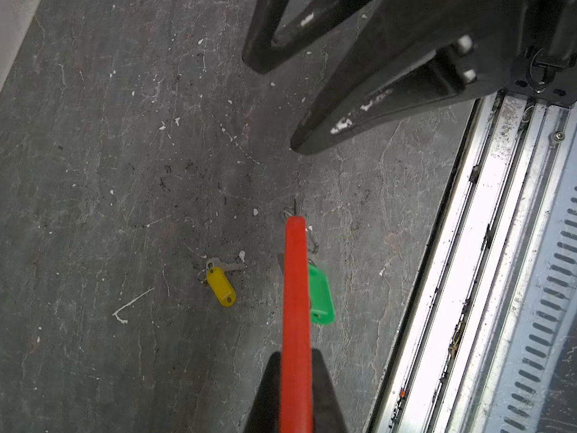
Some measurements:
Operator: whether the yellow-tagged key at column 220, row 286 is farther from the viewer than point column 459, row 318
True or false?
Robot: true
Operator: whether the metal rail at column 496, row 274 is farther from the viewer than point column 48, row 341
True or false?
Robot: false
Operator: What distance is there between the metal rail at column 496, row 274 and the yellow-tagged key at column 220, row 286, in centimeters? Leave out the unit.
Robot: 30.1
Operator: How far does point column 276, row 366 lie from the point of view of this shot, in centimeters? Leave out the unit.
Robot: 9.2
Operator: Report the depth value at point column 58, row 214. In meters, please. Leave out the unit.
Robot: 0.478
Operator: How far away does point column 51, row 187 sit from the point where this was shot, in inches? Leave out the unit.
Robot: 19.1
